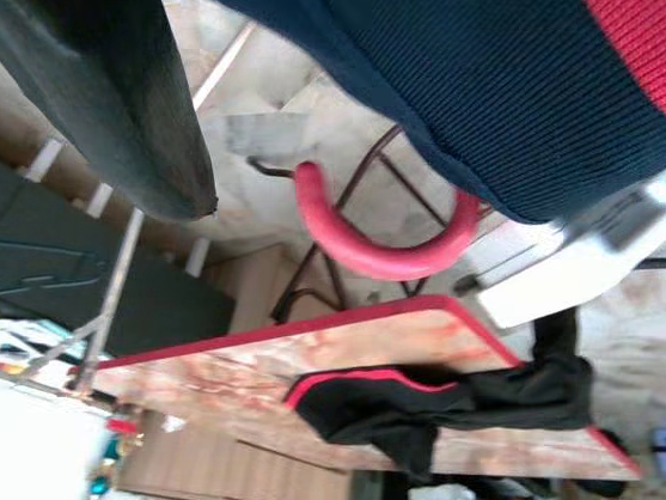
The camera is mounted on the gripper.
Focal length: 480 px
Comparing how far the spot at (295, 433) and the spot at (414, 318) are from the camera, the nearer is the spot at (414, 318).
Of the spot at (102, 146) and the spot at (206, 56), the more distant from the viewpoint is the spot at (206, 56).
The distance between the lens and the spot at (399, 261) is 0.127 m.
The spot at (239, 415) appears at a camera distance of 1.000 m.
